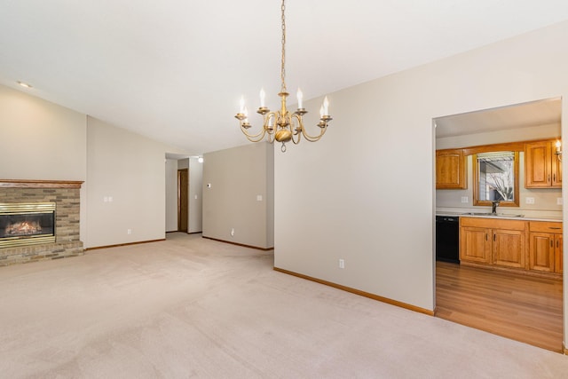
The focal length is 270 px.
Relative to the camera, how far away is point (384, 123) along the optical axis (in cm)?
326

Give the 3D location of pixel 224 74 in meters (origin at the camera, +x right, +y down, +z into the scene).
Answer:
(-0.79, -1.54, 3.64)

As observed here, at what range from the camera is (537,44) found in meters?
2.33

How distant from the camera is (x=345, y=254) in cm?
364

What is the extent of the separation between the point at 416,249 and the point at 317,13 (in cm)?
257

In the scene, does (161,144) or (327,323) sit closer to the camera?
(327,323)

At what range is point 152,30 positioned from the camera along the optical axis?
2.95 meters

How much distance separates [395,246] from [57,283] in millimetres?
4687

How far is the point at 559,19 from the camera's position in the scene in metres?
2.20

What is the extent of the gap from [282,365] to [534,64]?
326 centimetres

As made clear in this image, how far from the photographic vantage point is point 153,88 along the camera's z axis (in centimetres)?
434

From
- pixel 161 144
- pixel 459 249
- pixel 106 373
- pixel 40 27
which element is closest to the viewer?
pixel 106 373

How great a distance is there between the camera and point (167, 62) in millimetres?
3551

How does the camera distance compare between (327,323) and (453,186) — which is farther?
(453,186)

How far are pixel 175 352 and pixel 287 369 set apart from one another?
942mm

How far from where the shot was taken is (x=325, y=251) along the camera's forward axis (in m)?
3.88

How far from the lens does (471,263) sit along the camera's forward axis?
4.69m

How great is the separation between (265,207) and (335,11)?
4279mm

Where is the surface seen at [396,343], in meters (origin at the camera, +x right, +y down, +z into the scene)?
(0.97, 1.33, 2.37)

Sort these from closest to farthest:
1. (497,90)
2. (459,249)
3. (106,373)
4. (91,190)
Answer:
1. (106,373)
2. (497,90)
3. (459,249)
4. (91,190)

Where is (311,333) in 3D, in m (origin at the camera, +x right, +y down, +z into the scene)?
(0.25, 1.34, 2.54)

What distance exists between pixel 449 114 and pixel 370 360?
2.43 meters
